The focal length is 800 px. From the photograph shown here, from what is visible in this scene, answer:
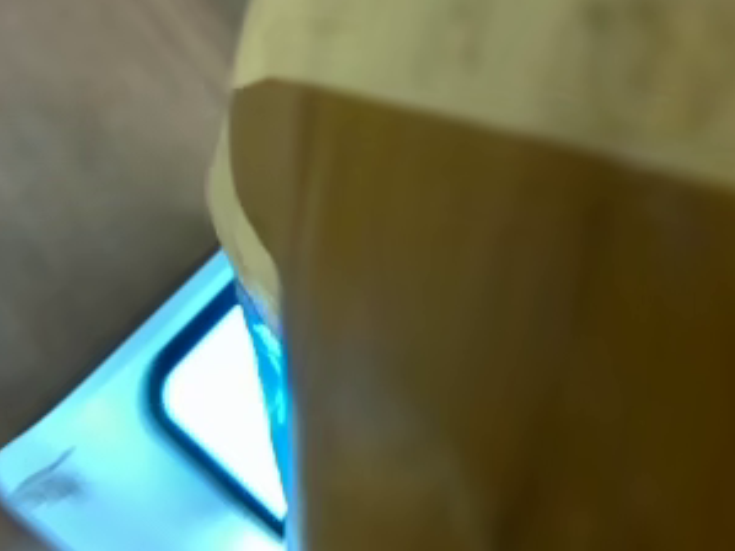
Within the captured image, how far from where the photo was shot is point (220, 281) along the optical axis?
218mm

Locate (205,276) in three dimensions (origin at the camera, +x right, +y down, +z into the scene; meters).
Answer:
(-0.043, 0.000, 0.218)

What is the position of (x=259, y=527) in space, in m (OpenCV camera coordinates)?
(-0.027, 0.065, 0.215)

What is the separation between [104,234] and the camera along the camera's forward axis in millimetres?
283

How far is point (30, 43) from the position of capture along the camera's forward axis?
28.7 centimetres

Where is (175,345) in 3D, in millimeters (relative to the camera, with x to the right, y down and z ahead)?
(-49, 18, 213)

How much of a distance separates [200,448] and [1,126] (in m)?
0.138

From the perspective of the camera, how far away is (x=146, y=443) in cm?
20.8

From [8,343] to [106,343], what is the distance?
30 millimetres

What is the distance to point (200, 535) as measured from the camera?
0.214 meters

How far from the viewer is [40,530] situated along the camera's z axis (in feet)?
0.801

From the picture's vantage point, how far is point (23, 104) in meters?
0.280

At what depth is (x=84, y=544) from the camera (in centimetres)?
23.5

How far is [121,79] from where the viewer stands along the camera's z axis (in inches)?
11.93
